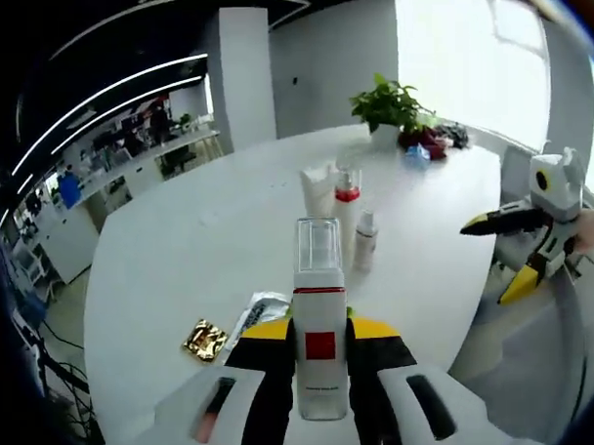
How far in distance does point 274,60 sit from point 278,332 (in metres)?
3.841

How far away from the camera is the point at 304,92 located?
2644 mm

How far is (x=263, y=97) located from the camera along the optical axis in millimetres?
2410

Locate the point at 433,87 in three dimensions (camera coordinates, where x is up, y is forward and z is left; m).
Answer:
(1.425, 1.432, -1.353)

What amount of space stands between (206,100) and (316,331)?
6.544m

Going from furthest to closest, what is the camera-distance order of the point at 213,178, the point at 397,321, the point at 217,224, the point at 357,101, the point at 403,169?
the point at 357,101
the point at 213,178
the point at 403,169
the point at 217,224
the point at 397,321

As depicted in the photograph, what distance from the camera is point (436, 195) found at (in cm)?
50.9

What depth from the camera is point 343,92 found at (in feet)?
7.360

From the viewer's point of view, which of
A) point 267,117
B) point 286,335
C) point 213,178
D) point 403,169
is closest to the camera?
point 286,335

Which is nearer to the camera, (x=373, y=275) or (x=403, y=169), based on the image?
(x=373, y=275)

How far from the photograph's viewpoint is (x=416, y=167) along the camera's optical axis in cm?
69.1

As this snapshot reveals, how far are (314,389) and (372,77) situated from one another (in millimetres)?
2673

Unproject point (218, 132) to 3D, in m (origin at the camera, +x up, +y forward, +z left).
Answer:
(1.068, 2.159, 0.946)

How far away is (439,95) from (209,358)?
2.481 meters

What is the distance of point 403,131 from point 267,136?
7.405 ft

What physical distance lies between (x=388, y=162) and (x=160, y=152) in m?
2.239

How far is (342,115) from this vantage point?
245.8 centimetres

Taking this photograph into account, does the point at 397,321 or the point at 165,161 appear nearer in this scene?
the point at 397,321

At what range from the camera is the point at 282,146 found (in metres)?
1.030

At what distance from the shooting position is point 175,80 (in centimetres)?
393.9

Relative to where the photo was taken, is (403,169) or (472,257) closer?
(472,257)

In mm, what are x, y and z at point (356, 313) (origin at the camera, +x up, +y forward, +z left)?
(-131, 268, -84)

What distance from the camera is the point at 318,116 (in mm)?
2722
